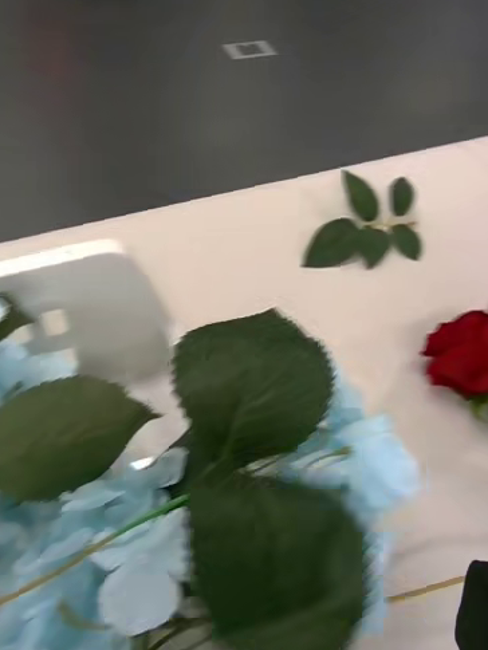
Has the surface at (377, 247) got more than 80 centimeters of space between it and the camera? No.
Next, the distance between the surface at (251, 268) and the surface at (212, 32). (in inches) 97.2 inches.
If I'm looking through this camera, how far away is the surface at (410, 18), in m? 2.854 meters.
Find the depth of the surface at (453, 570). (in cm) 34.9 centimeters.
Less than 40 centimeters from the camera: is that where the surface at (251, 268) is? No.
